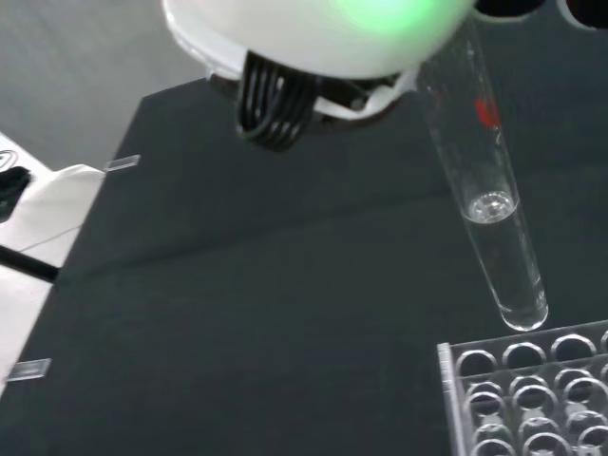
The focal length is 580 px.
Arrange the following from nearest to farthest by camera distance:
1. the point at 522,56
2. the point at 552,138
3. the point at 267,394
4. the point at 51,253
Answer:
the point at 267,394, the point at 552,138, the point at 522,56, the point at 51,253

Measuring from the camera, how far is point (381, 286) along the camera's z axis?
0.450 metres

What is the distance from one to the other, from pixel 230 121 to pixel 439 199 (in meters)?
0.307

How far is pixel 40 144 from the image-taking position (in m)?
1.940

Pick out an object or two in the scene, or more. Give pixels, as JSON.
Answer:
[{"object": "tube", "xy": [484, 181]}]

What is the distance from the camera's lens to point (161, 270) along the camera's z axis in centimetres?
55.5

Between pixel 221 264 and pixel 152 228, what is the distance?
0.117m

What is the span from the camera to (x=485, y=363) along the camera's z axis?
367 millimetres

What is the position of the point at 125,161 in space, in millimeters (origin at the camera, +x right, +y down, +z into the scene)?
(-222, -83, 717)

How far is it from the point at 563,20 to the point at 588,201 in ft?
0.844

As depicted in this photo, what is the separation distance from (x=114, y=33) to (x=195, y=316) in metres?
1.325

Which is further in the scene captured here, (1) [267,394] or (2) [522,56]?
(2) [522,56]

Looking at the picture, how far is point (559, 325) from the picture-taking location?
1.244 ft

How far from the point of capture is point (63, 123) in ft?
6.111

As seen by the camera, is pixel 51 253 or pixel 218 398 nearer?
pixel 218 398

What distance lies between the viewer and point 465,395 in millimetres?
345

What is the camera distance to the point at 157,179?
26.23 inches

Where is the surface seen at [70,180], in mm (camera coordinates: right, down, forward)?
(-809, -168, 2005)
